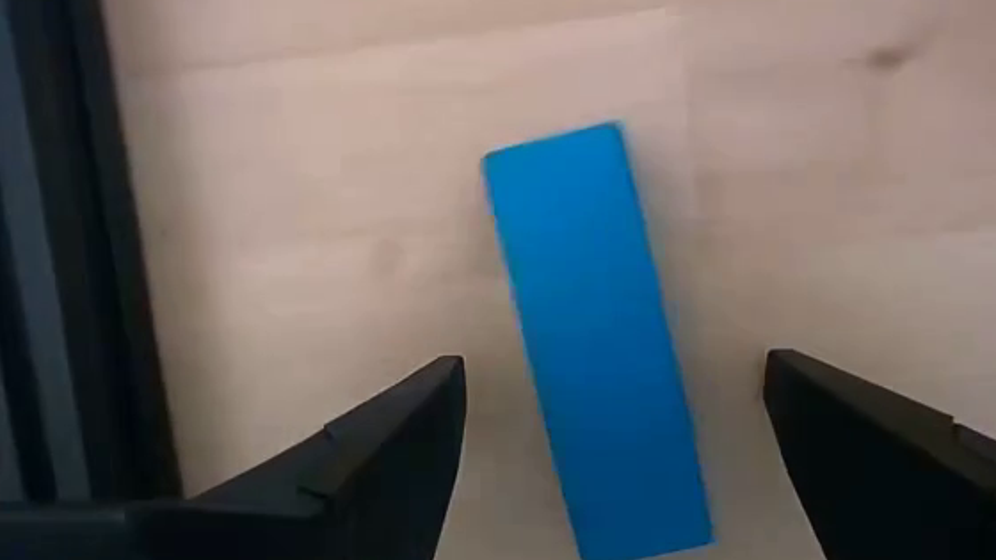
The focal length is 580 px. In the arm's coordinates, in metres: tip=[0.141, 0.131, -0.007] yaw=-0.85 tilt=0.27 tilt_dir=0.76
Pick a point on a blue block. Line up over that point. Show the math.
Blue block: pixel (596, 340)
Where the gripper would land: (609, 385)
Offset right in the picture: about -0.003 m
Offset up in the picture: about 0.010 m
Picture right, in the arm's axes = (cos(yaw), sin(yaw)) = (cos(-0.85), sin(-0.85)) = (0.660, -0.751)
Picture up, in the arm's axes = (-sin(yaw), cos(yaw)) = (0.751, 0.660)
Move = offset right * picture right + offset up * picture up = -0.003 * (0.660, -0.751) + 0.010 * (0.751, 0.660) = (0.006, 0.009) m
New position = tip + move = (0.141, 0.131) + (0.006, 0.009) = (0.147, 0.140) m
Distance to move = sqrt(0.006^2 + 0.009^2) = 0.011 m
Lined up to begin with (within 0.02 m)? 0.011 < 0.02, so yes
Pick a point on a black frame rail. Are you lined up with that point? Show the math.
Black frame rail: pixel (63, 226)
Where the gripper would land: (609, 385)
Offset right in the picture: about -0.097 m
Offset up in the picture: about 0.031 m
Picture right, in the arm's axes = (cos(yaw), sin(yaw)) = (cos(-0.85), sin(-0.85)) = (0.660, -0.751)
Picture up, in the arm's axes = (-sin(yaw), cos(yaw)) = (0.751, 0.660)
Move = offset right * picture right + offset up * picture up = -0.097 * (0.660, -0.751) + 0.031 * (0.751, 0.660) = (-0.041, 0.093) m
New position = tip + move = (0.141, 0.131) + (-0.041, 0.093) = (0.100, 0.224) m
Distance to move = sqrt((-0.041)^2 + 0.093^2) = 0.102 m
Lined up (within 0.02 m)? 0.102 >= 0.02, so no
